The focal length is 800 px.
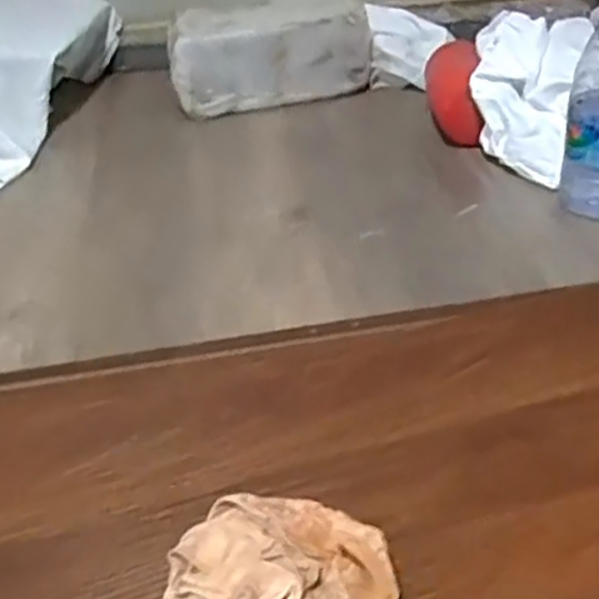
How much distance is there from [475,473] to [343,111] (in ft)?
1.845

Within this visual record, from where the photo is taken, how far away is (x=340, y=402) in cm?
49.8

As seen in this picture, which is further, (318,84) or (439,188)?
(318,84)

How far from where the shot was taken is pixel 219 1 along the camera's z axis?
119.1 centimetres

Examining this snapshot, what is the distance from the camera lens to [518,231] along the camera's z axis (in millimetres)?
711

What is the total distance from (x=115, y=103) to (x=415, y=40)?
0.379 meters

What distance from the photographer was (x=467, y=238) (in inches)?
27.82

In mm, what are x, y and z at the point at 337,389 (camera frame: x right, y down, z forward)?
(24, 57, 505)

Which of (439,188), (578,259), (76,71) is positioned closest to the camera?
(578,259)

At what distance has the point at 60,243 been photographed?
75.3cm

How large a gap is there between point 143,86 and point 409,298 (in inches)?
21.65

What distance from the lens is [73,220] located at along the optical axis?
78.8cm

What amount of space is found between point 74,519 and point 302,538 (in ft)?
0.416

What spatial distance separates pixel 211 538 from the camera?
1.344ft

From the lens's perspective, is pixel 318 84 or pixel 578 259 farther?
pixel 318 84

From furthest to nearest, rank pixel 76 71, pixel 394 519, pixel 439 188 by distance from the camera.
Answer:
pixel 76 71 > pixel 439 188 > pixel 394 519

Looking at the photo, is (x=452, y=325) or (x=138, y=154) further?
(x=138, y=154)

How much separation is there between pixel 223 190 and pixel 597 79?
0.367m

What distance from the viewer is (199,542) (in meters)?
0.406

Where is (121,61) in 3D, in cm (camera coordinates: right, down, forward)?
(-23.4, -31.3, 105.1)

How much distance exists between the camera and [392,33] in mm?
963

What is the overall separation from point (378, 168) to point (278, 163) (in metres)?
0.105

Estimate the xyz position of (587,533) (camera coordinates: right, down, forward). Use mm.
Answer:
(152, 123, 419)
